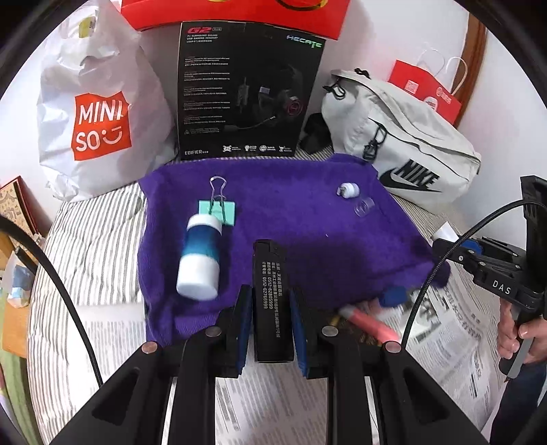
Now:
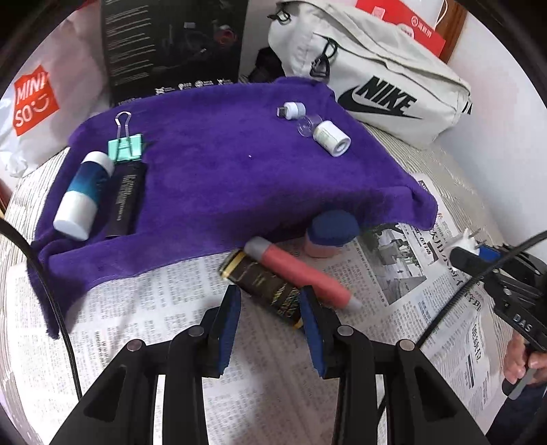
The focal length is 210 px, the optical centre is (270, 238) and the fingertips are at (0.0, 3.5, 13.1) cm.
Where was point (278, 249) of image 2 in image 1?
[359, 310]
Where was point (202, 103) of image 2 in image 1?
[274, 173]
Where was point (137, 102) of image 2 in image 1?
[213, 162]
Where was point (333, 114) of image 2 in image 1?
[378, 193]
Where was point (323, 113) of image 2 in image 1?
[371, 193]
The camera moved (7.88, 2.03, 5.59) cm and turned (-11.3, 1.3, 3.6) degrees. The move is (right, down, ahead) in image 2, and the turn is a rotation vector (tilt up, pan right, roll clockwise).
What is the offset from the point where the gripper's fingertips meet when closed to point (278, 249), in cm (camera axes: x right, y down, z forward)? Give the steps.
Match in image 1: (359, 310)
Lens distortion: too large to triangulate
Depth by eye ≈ 13.5 cm
Right of the camera = (x − centre x) × depth ÷ focal length = (278 − 270) × 13.5 ÷ 210 = 0.5 cm
Down from the camera = (y − centre y) × depth ÷ focal length = (249 − 238) × 13.5 ÷ 210 = 0.7 cm
From the fingertips = (right, down, depth) − fingertips = (0.5, 0.7, 13.5) − (0.0, 3.5, 13.1) = (0.5, -2.8, 0.4) cm
Between the fingers? no
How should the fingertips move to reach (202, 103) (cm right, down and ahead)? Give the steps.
Match in image 1: (274, 173)
Lens distortion: too large to triangulate
Depth by eye ≈ 21.1 cm
Right of the camera ≈ -8.4 cm
Down from the camera ≈ -16.7 cm
From the fingertips = (right, down, depth) − fingertips = (-8.4, -16.7, 21.1) − (0.0, 3.5, 13.1) = (-8.4, -20.2, 8.0) cm
Between the fingers? no
